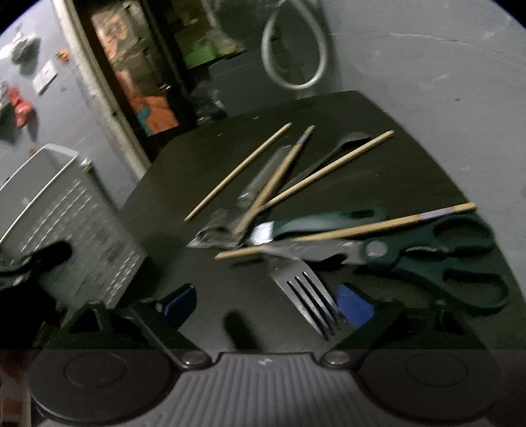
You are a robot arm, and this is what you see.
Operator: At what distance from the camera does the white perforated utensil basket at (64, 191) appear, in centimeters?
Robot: 16.4 centimeters
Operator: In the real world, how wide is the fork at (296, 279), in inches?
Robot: 1.0 inches
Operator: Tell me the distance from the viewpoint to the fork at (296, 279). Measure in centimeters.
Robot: 18.0 centimeters
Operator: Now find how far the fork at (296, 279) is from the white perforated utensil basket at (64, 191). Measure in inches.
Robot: 8.6 inches
